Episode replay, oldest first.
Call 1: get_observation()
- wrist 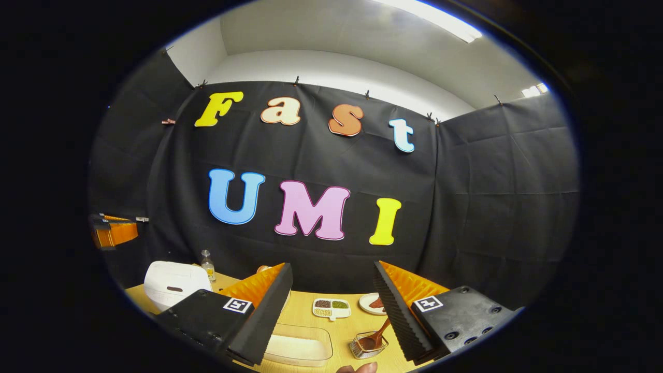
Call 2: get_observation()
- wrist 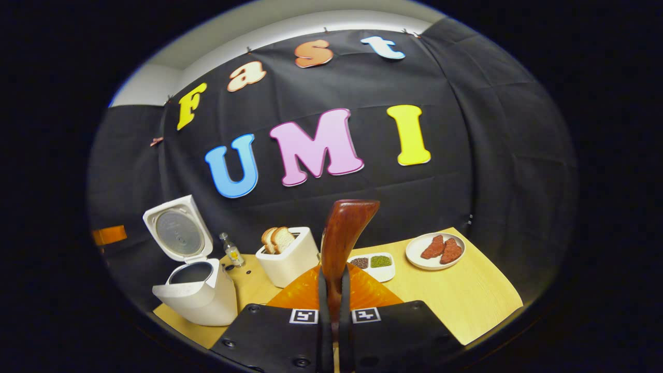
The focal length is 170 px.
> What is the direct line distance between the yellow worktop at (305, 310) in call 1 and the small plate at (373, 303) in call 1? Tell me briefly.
Roughly 0.302 metres in a straight line.
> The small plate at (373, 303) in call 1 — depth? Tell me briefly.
Close to 0.558 metres.
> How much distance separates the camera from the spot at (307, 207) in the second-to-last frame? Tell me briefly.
Approximately 0.828 metres.
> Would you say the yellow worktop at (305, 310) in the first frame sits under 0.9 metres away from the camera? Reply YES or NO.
YES
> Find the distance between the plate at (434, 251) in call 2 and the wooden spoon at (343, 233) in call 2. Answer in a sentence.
I'd say 0.491 metres.
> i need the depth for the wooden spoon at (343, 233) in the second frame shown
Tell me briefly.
0.101 metres, roughly.
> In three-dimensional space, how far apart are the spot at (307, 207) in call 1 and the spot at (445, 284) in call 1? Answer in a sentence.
I get 0.993 metres.
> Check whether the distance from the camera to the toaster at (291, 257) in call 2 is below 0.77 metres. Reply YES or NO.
YES
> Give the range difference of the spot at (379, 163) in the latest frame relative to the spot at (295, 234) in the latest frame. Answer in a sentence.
The spot at (379, 163) in the latest frame is 0.125 metres farther back.
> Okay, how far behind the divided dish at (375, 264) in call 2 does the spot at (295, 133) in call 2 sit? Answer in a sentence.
Depth difference is 0.194 metres.
